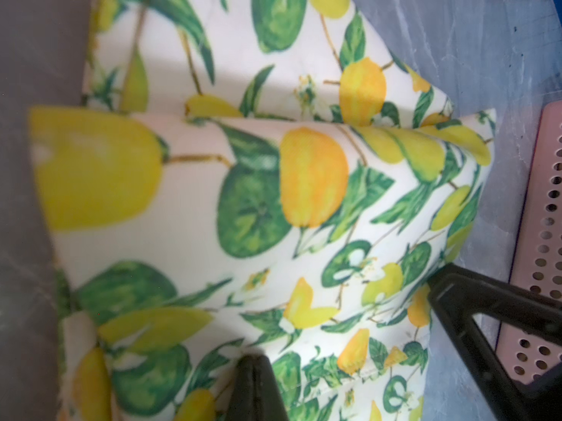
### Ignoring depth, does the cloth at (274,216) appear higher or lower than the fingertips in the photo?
higher

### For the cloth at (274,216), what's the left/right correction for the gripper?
0.5 cm right

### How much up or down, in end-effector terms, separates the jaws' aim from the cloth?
6.0 cm up

